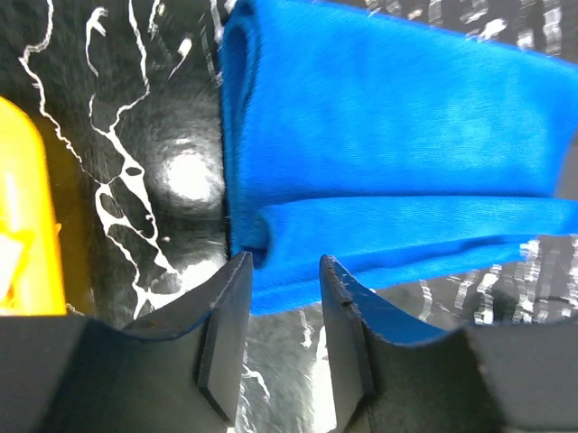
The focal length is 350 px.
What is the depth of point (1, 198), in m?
0.10
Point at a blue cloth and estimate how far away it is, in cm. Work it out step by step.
Location: (396, 148)
Opposite edges: (396, 19), (408, 280)
Apparent size = sqrt((408 - 396)**2 + (280 - 19)**2) = 261 px
Actual size ~ 17.4 cm
Distance = focal length * actual size / apparent size = 350 * 17.4 / 261 = 23.3 cm
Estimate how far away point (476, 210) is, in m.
0.24
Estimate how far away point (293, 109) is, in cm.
18.6
